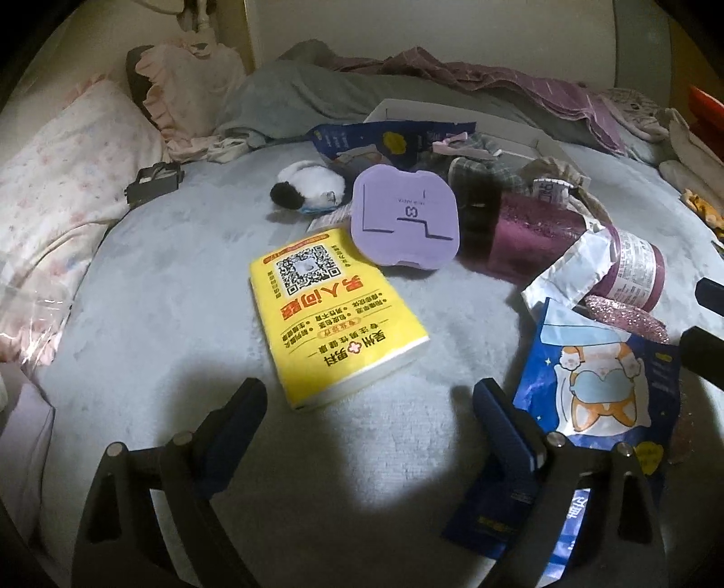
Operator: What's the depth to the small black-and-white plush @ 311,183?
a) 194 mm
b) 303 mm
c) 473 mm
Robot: a
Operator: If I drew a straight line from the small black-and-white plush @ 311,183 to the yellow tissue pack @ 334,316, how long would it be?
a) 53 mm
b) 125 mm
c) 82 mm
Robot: b
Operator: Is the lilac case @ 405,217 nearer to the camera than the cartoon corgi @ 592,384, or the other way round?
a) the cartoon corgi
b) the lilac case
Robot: a
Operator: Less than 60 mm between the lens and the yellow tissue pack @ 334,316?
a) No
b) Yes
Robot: a
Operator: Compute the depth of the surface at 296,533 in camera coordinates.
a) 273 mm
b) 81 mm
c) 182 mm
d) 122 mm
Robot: b
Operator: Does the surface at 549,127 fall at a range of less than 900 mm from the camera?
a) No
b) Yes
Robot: b
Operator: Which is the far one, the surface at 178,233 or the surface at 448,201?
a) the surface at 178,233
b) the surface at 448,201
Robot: a
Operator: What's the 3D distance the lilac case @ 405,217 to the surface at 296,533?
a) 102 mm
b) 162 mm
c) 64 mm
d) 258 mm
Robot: b
